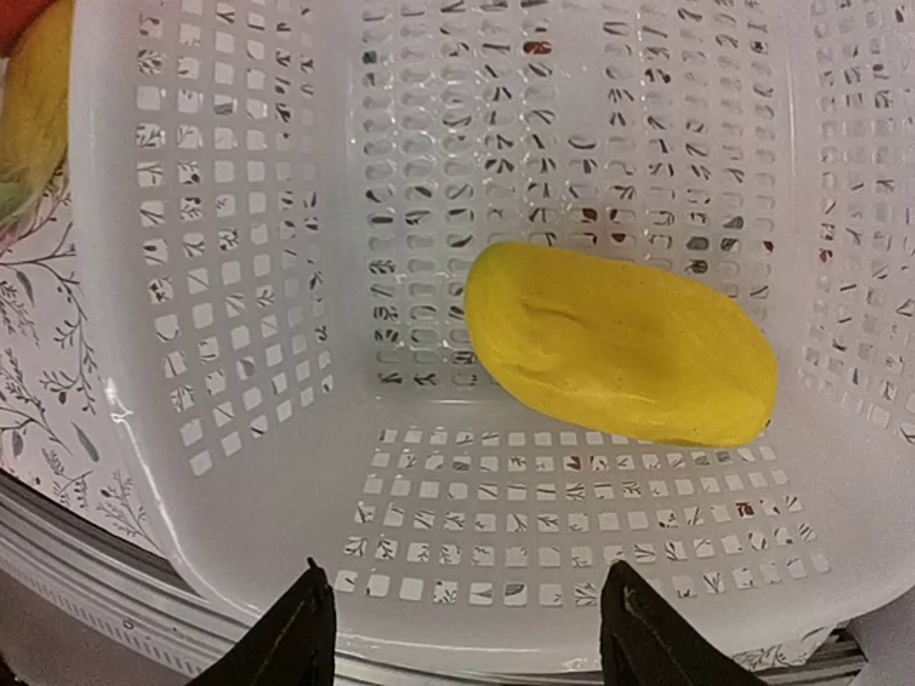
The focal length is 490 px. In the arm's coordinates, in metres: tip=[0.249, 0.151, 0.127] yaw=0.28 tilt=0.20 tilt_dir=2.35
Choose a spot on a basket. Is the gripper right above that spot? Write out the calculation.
Basket: at (300, 170)
Spot straight below the gripper: (489, 391)
Offset right in the image ~ -0.067 m
Offset up in the image ~ 0.094 m
Image right, in the arm's axes = (cos(yaw), sin(yaw)) = (cos(0.28), sin(0.28)) = (0.961, 0.276)
Image up, in the arm's axes = (-sin(yaw), cos(yaw)) = (-0.276, 0.961)
Move = offset right * image right + offset up * image up = -0.067 * (0.961, 0.276) + 0.094 * (-0.276, 0.961) = (-0.090, 0.072) m
New position = tip + move = (0.249, 0.151) + (-0.090, 0.072) = (0.159, 0.223) m
Distance to move = sqrt((-0.090)**2 + 0.072**2) = 0.115 m
Lined up (within 0.02 m)? 0.115 >= 0.02, so no
